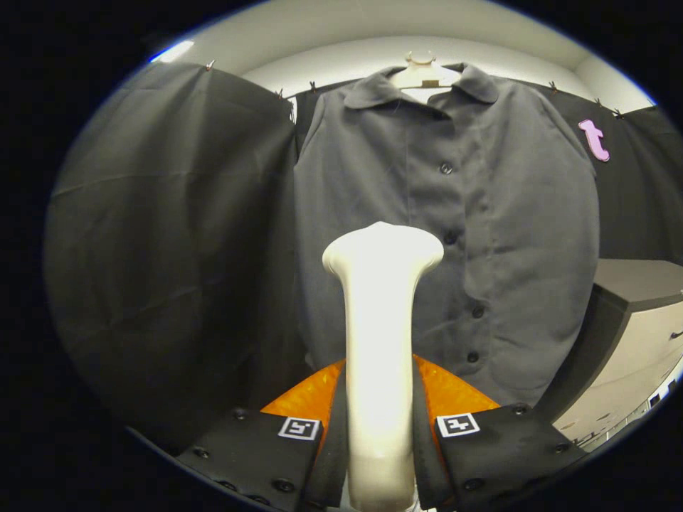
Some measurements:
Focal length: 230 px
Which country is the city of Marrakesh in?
Marrakesh is in Morocco.
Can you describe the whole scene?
A dark grey collared garment with buttons hangs in front of black curtains, and a gripper with orange and black parts holds a white object up before it. A pink letter t is on the curtain at the upper right, with a light-coloured cabinet below it. The view is rounded by a wide-angle lens, and a pale wall and ceiling show at the top.
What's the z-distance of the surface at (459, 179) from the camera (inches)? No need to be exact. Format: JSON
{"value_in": 10}
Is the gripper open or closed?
Closed around a white object
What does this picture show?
A gripper holds a white object with a wide, flared head in front of a dark grey garment on a hanger.
